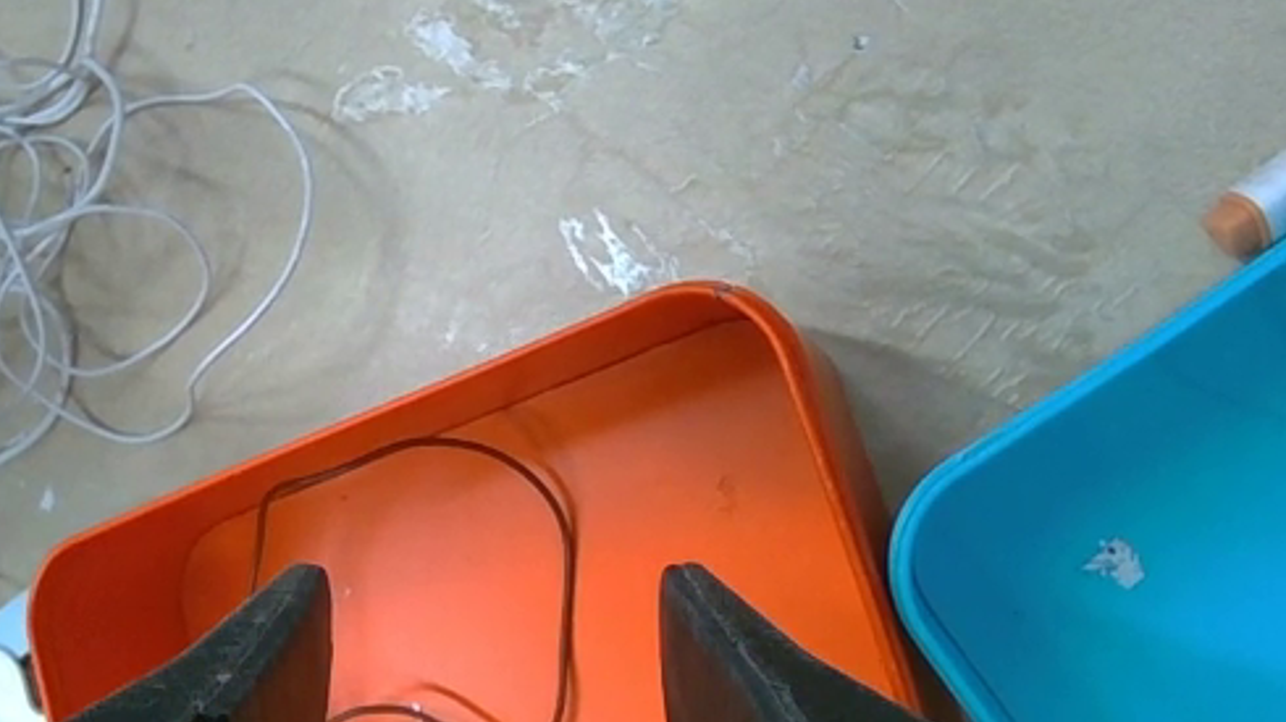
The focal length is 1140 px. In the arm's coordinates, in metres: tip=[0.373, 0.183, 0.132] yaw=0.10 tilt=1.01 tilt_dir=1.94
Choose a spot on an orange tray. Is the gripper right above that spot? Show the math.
Orange tray: at (673, 408)
Where the gripper would land: (703, 564)
Error right in the picture: about -0.005 m
Error up in the picture: about 0.036 m
Picture right, in the arm's axes = (cos(yaw), sin(yaw)) = (cos(0.10), sin(0.10)) = (0.995, 0.100)
Picture up, in the arm's axes = (-sin(yaw), cos(yaw)) = (-0.100, 0.995)
Move = error right * picture right + error up * picture up = -0.005 * (0.995, 0.100) + 0.036 * (-0.100, 0.995) = (-0.009, 0.035) m
Goal = tip + move = (0.373, 0.183) + (-0.009, 0.035) = (0.364, 0.218) m
Distance to move = sqrt((-0.009)^2 + 0.035^2) = 0.036 m
Lined up (within 0.02 m)? 0.036 >= 0.02, so no
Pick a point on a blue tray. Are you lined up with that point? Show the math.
Blue tray: at (1205, 618)
Where the gripper would land: (703, 564)
Error right in the picture: about 0.100 m
Error up in the picture: about -0.010 m
Picture right, in the arm's axes = (cos(yaw), sin(yaw)) = (cos(0.10), sin(0.10)) = (0.995, 0.100)
Picture up, in the arm's axes = (-sin(yaw), cos(yaw)) = (-0.100, 0.995)
Move = error right * picture right + error up * picture up = 0.100 * (0.995, 0.100) + (-0.010) * (-0.100, 0.995) = (0.101, 0.000) m
Goal = tip + move = (0.373, 0.183) + (0.101, 0.000) = (0.474, 0.183) m
Distance to move = sqrt(0.101^2 + 0.000^2) = 0.101 m
Lined up (within 0.02 m)? 0.101 >= 0.02, so no
